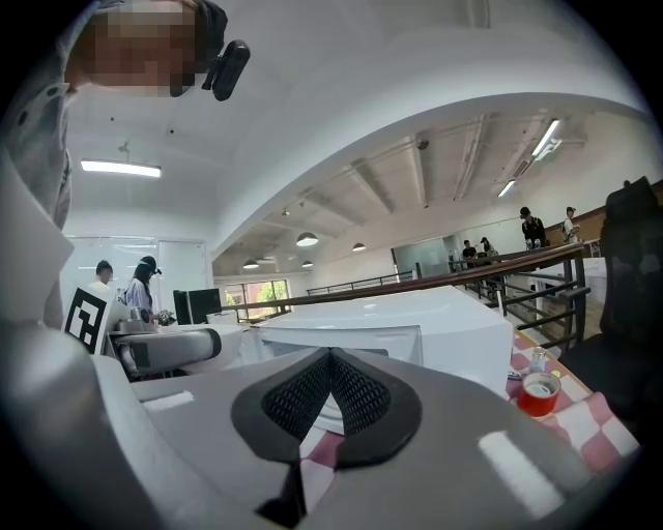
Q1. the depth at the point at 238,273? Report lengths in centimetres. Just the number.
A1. 464.6

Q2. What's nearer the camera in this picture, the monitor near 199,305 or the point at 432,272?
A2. monitor near 199,305

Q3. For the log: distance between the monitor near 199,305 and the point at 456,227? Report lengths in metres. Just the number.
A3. 6.175

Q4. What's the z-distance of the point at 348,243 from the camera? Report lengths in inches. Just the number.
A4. 214.1

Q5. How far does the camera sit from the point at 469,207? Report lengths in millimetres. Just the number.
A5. 3794

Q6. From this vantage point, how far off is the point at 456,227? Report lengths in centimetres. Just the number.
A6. 406.9

